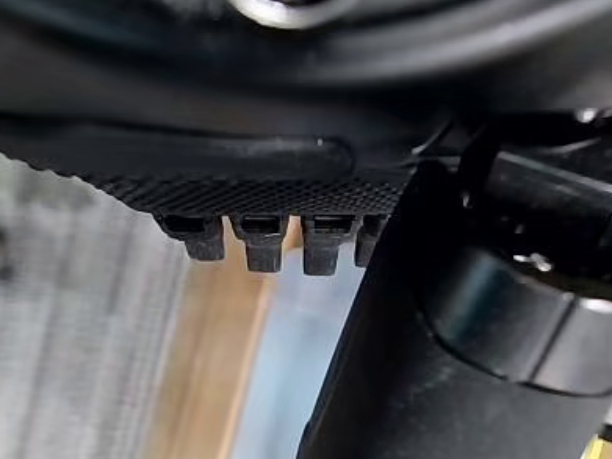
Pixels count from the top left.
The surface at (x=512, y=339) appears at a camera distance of 6cm.
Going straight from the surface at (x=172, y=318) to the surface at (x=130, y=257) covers 12cm.
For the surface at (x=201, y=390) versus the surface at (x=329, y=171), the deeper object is the surface at (x=201, y=390).
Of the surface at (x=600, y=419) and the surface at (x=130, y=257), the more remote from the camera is the surface at (x=130, y=257).
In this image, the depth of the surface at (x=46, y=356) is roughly 59cm.
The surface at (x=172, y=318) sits 71cm from the camera.
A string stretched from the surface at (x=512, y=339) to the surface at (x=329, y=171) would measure 4cm.
